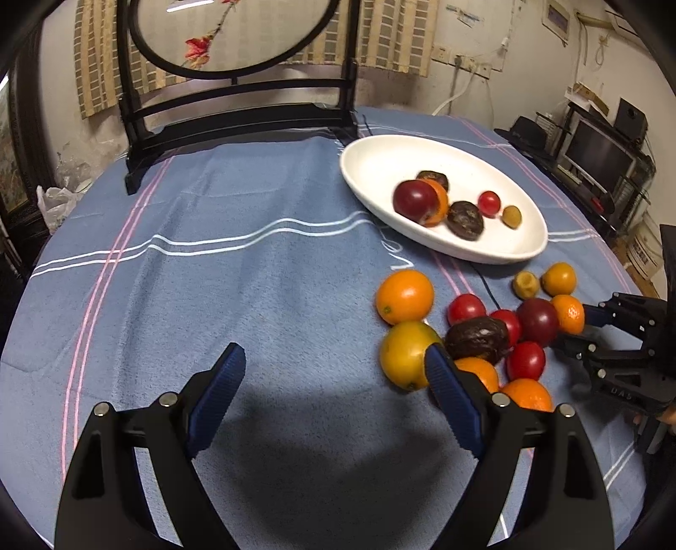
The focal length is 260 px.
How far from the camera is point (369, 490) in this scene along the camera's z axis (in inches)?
4.05

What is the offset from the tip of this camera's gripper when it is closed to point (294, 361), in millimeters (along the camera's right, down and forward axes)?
(-23, 15, 19)

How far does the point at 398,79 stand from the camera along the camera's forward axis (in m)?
0.840

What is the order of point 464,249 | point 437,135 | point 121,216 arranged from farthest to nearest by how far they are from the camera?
point 437,135 > point 121,216 > point 464,249

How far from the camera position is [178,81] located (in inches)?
22.89

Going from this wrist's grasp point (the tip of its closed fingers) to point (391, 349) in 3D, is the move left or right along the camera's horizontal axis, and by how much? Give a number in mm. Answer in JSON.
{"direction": "right", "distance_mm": 31}

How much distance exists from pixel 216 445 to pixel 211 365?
5.0cm

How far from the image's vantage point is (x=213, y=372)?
0.085 m

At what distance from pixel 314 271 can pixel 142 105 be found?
3.753 feet

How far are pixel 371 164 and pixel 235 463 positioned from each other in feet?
1.064

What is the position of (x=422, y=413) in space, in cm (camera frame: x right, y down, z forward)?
(5.2, 8.0, 13.3)

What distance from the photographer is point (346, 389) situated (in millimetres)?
142

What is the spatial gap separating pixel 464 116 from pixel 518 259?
3.947ft

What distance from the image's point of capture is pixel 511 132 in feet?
2.910

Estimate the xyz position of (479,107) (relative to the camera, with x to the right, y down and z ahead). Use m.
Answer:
(0.720, -0.843, 0.929)

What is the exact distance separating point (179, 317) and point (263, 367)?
0.240 feet

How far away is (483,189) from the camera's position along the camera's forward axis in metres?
0.312

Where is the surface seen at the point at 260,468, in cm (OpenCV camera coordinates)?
(-3.9, 10.1, 10.7)

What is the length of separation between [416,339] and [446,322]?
59 mm

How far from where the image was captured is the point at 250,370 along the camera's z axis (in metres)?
0.143

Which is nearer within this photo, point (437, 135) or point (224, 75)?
point (224, 75)

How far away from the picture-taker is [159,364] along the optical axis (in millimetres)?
135

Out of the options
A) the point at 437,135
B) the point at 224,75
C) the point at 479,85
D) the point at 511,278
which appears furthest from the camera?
the point at 479,85

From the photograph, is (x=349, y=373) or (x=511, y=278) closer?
(x=349, y=373)

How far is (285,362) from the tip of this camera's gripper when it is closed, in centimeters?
3.7

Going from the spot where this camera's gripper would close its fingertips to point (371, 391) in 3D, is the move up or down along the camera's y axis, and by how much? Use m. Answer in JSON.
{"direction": "down", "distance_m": 0.032}
